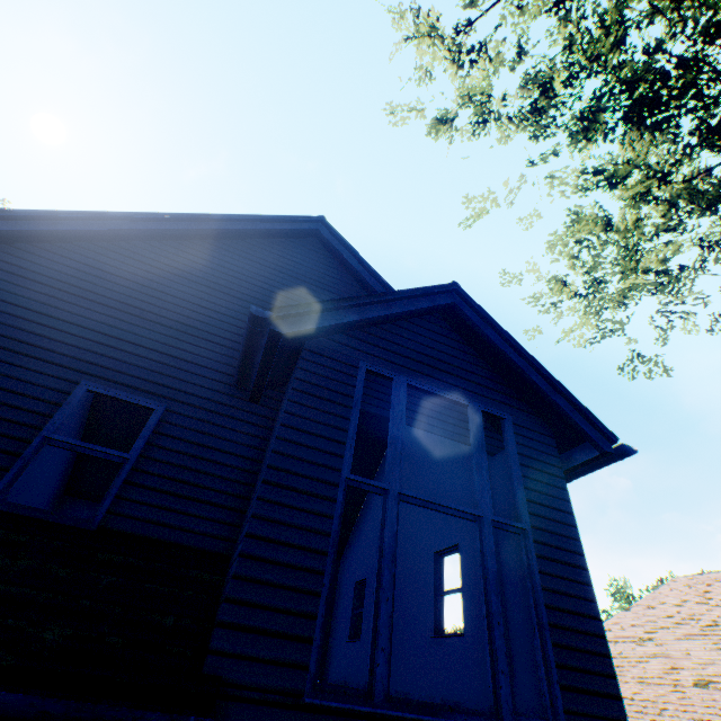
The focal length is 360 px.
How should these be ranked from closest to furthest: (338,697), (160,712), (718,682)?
(160,712)
(338,697)
(718,682)

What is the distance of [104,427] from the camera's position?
38.5 feet

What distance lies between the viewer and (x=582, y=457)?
5.42 m

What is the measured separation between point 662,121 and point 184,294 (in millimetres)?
8801

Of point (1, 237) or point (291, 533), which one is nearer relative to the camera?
point (291, 533)

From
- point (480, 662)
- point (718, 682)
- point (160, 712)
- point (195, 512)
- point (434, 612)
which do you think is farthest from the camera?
point (718, 682)

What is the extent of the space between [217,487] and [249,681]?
7.12ft

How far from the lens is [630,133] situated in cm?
683

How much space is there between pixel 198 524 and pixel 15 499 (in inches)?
351

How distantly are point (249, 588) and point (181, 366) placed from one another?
3316 mm

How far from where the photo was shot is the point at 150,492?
4.18 meters

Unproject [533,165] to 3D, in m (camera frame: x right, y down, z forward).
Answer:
(3.95, -4.47, 8.24)

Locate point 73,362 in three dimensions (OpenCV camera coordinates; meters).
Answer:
(-3.75, 0.02, 4.71)

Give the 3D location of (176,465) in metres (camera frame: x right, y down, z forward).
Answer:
(-2.27, 1.30, 4.45)

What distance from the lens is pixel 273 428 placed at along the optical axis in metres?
5.21

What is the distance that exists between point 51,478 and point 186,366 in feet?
30.4

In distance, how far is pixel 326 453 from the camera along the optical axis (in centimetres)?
404

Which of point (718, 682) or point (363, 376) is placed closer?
point (363, 376)

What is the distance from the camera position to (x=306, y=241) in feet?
26.9

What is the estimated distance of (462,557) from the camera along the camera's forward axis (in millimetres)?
7266

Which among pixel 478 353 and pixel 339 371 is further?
pixel 478 353

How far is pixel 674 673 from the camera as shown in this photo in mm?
9344

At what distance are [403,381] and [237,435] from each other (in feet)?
7.98
